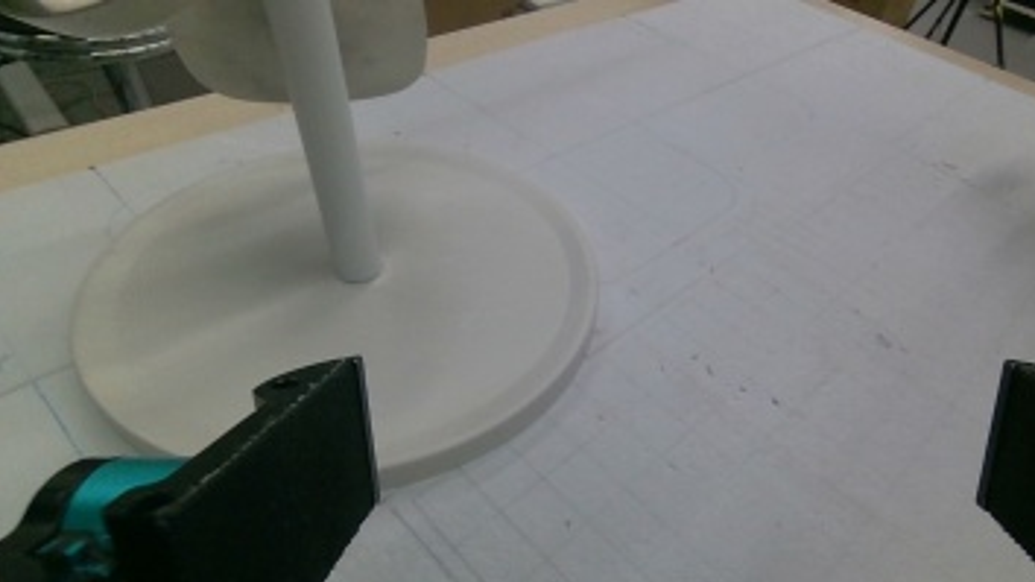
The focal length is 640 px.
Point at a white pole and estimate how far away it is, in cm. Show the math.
Position in the image: (314, 97)
Edges: (304, 144), (352, 132)
Span in pixels = √((352 - 304)² + (144 - 132)²) = 49 px
Actual span ≈ 1.7 cm
Distance = focal length · actual span / span in pixels = 640 · 1.7 / 49 = 22.2 cm
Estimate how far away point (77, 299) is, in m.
0.243
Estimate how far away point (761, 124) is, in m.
0.436
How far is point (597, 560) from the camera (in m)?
0.209
